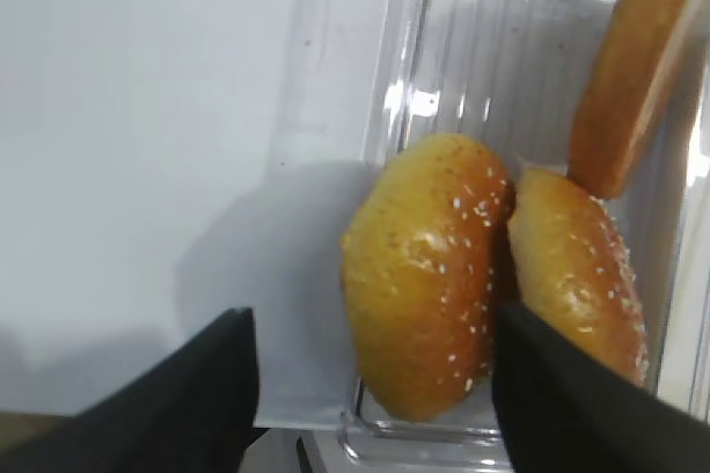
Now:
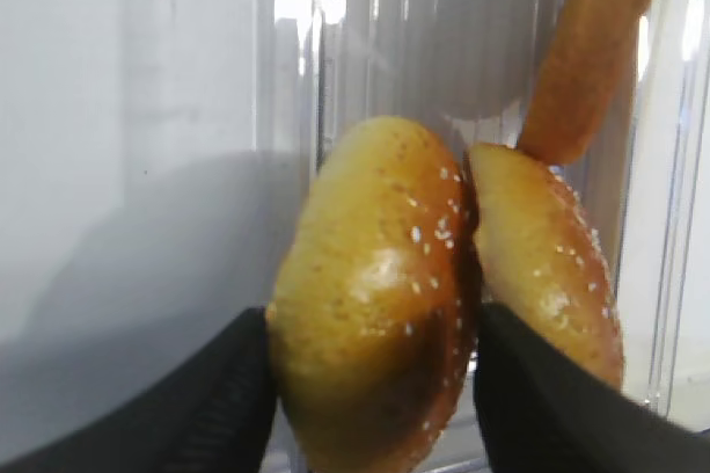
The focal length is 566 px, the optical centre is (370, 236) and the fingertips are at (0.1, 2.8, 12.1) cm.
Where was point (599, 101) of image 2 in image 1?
[623, 135]
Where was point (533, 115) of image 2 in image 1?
[573, 145]
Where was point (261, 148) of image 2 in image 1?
[366, 160]
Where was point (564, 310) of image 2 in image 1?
[570, 281]
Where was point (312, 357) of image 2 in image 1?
[367, 270]
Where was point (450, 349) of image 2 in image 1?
[479, 304]
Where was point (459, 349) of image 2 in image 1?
[487, 308]
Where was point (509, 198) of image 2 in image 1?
[540, 198]
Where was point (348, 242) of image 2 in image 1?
[406, 198]
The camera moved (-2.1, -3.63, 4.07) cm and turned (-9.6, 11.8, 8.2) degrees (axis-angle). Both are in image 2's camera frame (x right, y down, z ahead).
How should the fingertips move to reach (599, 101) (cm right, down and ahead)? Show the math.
In image 1: (623, 135)
Lens distortion: small
With the camera's turn undone = (623, 135) rotated by (9.6, -11.8, -8.2) degrees = (479, 16)
Parallax in x = 479 − 599 = -120 px
Pixels from centre = 479 − 370 = 109 px
Depth = (focal length × move right − pixels from centre × move ahead) / parallax = (566 × (-2.1) − 109 × 4.07) / (-120) = (-1188.6 − 443.63) / (-120) = -1632.23 / (-120) = 13.6 cm
Right of the camera = (x − centre x) × depth / focal length = (599 − 370) × 13.6 / 566 = 5.5 cm
Down from the camera = (y − centre y) × depth / focal length = (101 − 236) × 13.6 / 566 = -3.2 cm
Offset = (right, down, depth) − fingertips = (5.5, -3.2, 13.6) − (0.1, 2.8, 12.1) = (5.4, -6.0, 1.5) cm
Between the fingers? no
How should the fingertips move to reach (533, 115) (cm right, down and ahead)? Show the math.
In image 1: (573, 145)
Lens distortion: small
With the camera's turn undone = (573, 145) rotated by (9.6, -11.8, -8.2) degrees = (434, 31)
Parallax in x = 434 − 533 = -99 px
Pixels from centre = 434 − 370 = 64 px
Depth = (focal length × move right − pixels from centre × move ahead) / parallax = (566 × (-2.1) − 64 × 4.07) / (-99) = (-1188.6 − 260.48) / (-99) = -1449.08 / (-99) = 14.6 cm
Right of the camera = (x − centre x) × depth / focal length = (533 − 370) × 14.6 / 566 = 4.2 cm
Down from the camera = (y − centre y) × depth / focal length = (115 − 236) × 14.6 / 566 = -3.1 cm
Offset = (right, down, depth) − fingertips = (4.2, -3.1, 14.6) − (0.1, 2.8, 12.1) = (4.1, -5.9, 2.5) cm
Between the fingers? no
